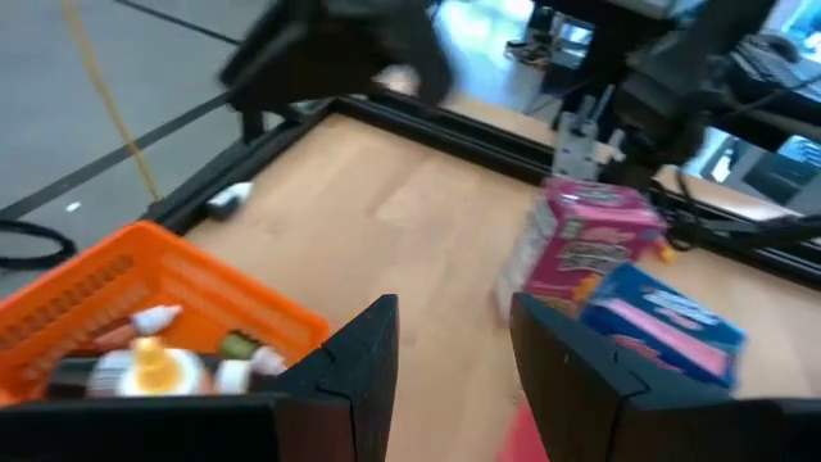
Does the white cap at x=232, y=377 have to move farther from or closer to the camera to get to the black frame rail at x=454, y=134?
farther

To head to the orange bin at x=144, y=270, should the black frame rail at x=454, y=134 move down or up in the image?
down

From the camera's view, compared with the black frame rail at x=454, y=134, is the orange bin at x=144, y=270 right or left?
left

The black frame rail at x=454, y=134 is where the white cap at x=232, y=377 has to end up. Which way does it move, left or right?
right

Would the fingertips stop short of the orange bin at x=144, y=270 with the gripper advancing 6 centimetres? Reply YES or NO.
YES

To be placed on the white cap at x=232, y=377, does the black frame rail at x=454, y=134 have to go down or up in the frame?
down

